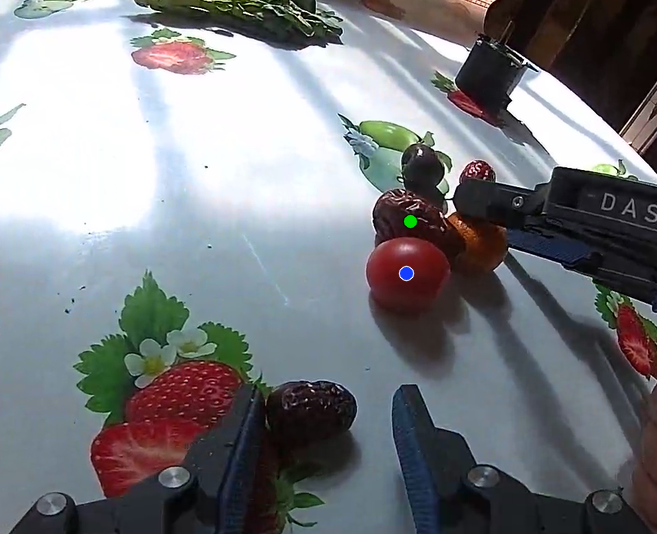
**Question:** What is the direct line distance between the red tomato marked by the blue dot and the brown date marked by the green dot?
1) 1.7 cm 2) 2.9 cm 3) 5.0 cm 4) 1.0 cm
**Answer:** 2) 2.9 cm

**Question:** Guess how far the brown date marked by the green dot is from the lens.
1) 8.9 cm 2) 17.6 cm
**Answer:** 2) 17.6 cm

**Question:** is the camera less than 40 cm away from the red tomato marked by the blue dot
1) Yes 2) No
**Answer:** 1) Yes

